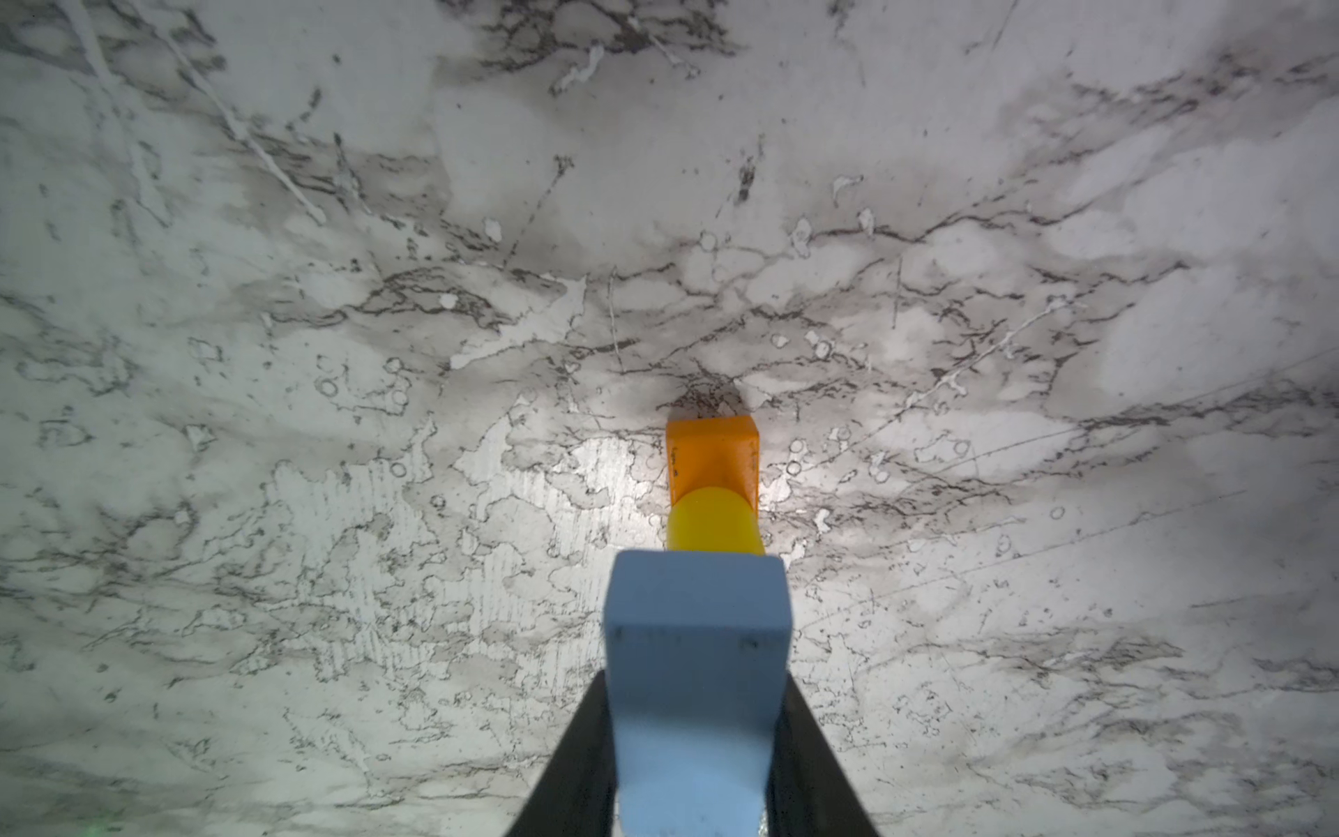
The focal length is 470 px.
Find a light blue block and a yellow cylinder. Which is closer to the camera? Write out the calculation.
Light blue block: at (694, 608), depth ~ 7.1 cm
Yellow cylinder: at (713, 521), depth ~ 13.6 cm
Comparison: 7.1 < 13.6
Answer: light blue block
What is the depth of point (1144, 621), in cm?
21.0
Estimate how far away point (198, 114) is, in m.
0.114
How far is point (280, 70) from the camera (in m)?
0.112
